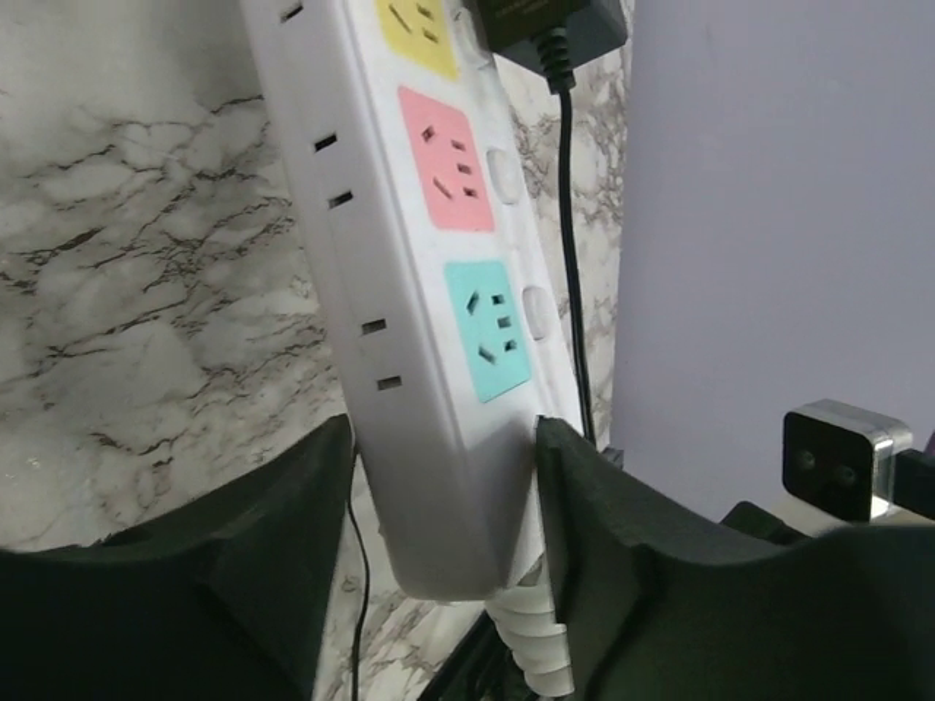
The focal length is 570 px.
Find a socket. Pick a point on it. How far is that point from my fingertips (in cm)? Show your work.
Where the fingertips would meet: pixel (446, 430), depth ~ 14.9 cm
Socket: pixel (440, 127), depth ~ 14.1 cm
Ahead = object depth - fingertip depth = 14.1 - 14.9 = -0.8 cm
Right of the fingertips ~ -0.1 cm
Down from the fingertips ~ -7.6 cm
Distance = sqrt(ahead**2 + right**2 + down**2) = sqrt((-0.8)**2 + (-0.1)**2 + (-7.6)**2) = 7.6 cm
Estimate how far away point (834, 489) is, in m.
0.233
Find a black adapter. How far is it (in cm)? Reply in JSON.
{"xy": [520, 29], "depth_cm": 16.8}
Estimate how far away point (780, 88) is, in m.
0.565
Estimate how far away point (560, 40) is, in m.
0.169
